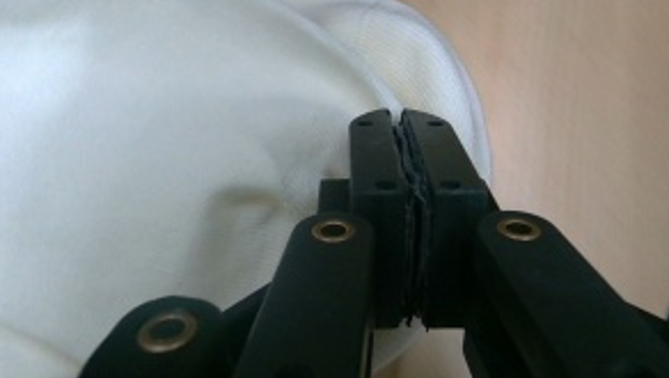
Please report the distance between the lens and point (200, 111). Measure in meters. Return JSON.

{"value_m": 0.104}

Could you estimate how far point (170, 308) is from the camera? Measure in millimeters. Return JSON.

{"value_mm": 63}

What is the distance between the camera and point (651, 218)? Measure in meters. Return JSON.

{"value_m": 0.111}

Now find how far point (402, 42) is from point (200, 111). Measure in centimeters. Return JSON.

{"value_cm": 4.7}

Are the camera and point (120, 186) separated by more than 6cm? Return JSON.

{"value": true}

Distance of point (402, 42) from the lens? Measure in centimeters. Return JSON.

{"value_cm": 11.0}

